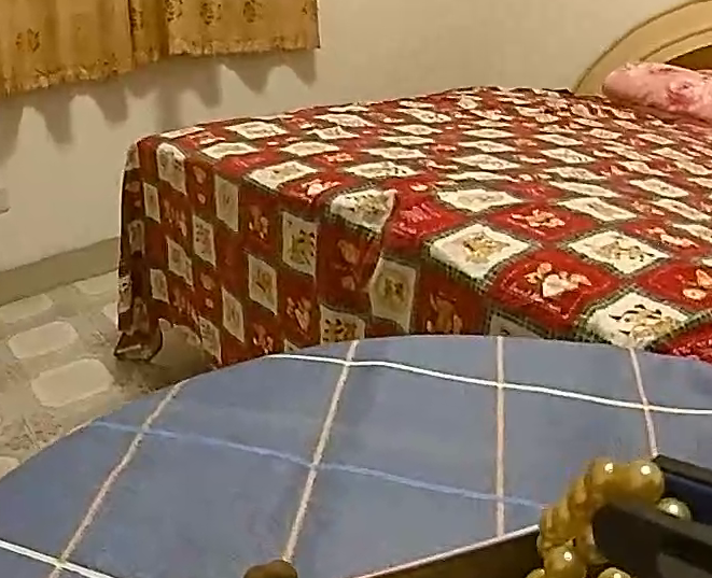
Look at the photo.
What is the direct line distance between the blue checked tablecloth @ <248, 460> and the gold metal tray @ <474, 573>?
=> ~0.135 m
How far away from the viewer does the gold metal tray @ <474, 573> sit?
=> ~0.215 m
More than 0.7 m between the camera and the blue checked tablecloth @ <248, 460>?
=> nope
Figure out the depth difference between the surface at <53, 191> and the closer red patterned cover @ <625, 234>
=> ~1.364 m
Distance between the surface at <555, 108> and the red patterned cover @ <625, 234> please
=> ~1.171 m
Along the viewing direction, how far away is the surface at <584, 329>?
=> ~0.519 m
Looking at this photo, what's the depth of the surface at <555, 108>?
=> ~1.707 m
Depth reading at the surface at <428, 536>?
=> ~0.273 m
